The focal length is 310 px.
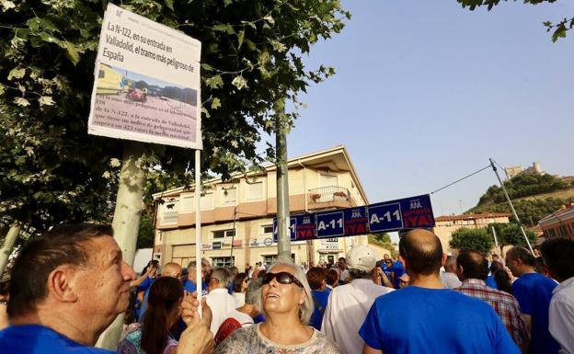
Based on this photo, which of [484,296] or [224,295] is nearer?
[484,296]

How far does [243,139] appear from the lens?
198 inches

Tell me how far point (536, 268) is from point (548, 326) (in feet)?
7.12

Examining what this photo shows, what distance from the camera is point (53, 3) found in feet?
9.91

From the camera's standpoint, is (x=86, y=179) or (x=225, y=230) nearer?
(x=86, y=179)

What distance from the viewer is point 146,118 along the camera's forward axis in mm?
2494

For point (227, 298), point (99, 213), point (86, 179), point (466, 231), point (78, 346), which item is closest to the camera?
point (78, 346)

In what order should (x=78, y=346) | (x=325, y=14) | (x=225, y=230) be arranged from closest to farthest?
(x=78, y=346) < (x=325, y=14) < (x=225, y=230)

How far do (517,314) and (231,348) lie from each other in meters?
2.91

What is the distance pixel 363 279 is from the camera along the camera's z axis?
335 centimetres

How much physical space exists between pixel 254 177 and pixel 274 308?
12.1 ft

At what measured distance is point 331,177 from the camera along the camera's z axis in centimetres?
2683

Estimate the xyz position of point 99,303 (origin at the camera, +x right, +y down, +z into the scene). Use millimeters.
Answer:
(-770, 522, 1277)

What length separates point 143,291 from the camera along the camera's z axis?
7.20m

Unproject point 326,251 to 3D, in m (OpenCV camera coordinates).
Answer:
(3.01, 5.73, 23.91)

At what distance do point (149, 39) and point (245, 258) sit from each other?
24061mm

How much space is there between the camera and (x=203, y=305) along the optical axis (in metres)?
2.02

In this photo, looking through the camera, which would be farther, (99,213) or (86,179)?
(99,213)

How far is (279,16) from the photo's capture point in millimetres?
4371

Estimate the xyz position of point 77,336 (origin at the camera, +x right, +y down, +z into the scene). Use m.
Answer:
(-0.78, 0.60, 1.16)

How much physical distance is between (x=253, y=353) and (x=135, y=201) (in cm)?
270

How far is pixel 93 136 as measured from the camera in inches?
164

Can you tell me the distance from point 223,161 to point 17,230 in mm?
8750
